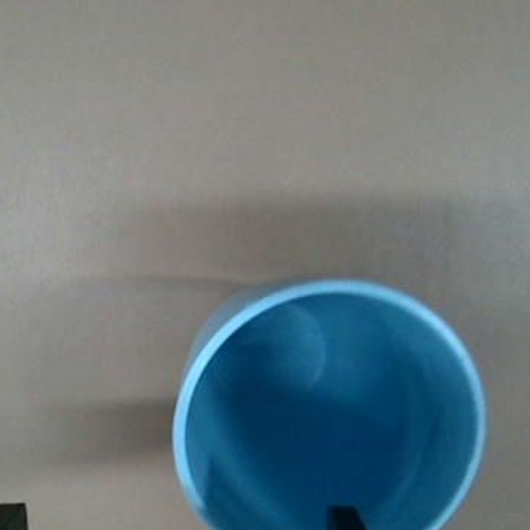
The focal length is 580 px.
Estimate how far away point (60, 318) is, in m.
0.233
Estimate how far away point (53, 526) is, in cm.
24.6
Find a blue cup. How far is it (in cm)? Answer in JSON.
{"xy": [332, 391], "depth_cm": 23.2}
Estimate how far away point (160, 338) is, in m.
0.237
